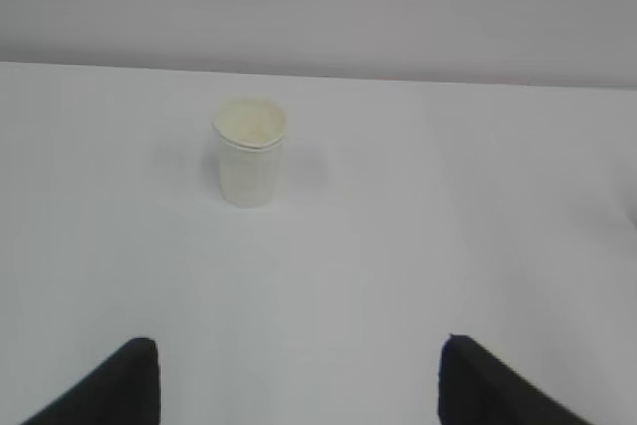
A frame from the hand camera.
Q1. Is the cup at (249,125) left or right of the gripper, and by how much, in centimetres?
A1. It comes to 4.4 centimetres to the left.

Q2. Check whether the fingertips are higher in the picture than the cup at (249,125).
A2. No.

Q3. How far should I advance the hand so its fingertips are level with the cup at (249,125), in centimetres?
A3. 42.0 centimetres more.

